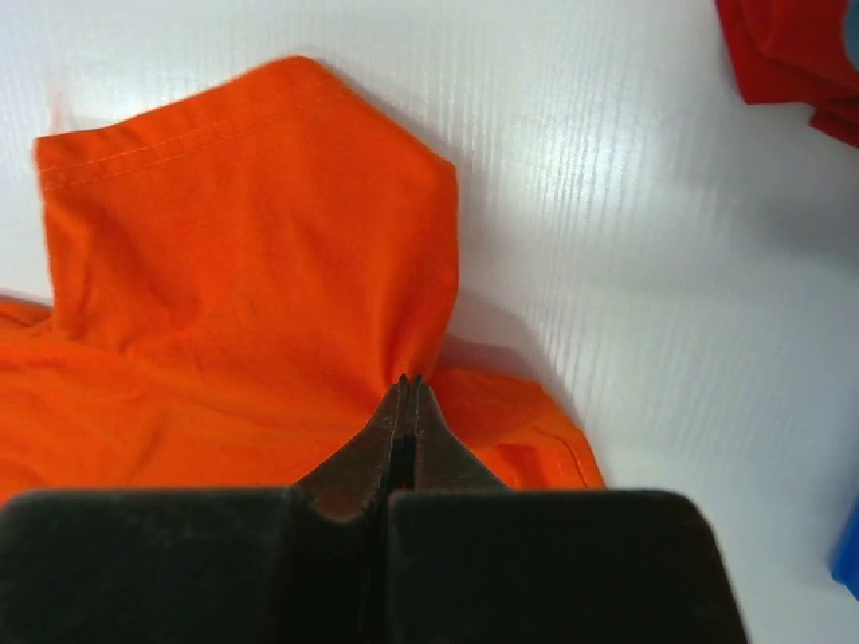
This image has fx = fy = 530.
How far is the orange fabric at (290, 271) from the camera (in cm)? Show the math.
Physical span ≈ 15.9 cm
Opposite edges: (54, 284), (456, 262)
Span in pixels = √((456 - 54)² + (284 - 262)²) = 403 px
Distance = focal length · physical span / span in pixels = 530 · 15.9 / 403 = 20.9 cm
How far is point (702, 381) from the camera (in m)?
0.21
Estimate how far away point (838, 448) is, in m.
0.22
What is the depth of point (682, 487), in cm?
23.2
